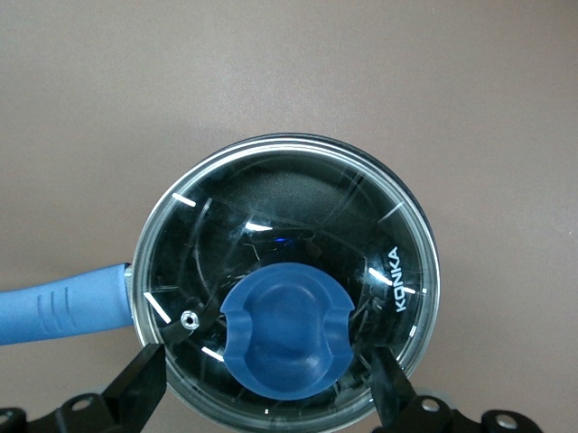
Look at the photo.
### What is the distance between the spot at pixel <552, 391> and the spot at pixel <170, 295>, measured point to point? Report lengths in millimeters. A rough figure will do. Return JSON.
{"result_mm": 332}

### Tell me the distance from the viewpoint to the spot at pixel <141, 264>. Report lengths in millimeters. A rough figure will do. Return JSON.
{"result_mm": 191}

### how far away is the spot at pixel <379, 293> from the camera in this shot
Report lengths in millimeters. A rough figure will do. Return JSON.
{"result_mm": 184}

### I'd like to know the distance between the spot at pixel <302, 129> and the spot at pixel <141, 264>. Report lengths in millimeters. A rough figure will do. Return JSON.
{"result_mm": 152}

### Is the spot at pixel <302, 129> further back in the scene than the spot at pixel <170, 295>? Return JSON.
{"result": true}

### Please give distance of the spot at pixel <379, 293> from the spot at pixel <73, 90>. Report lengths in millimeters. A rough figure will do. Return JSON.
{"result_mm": 262}

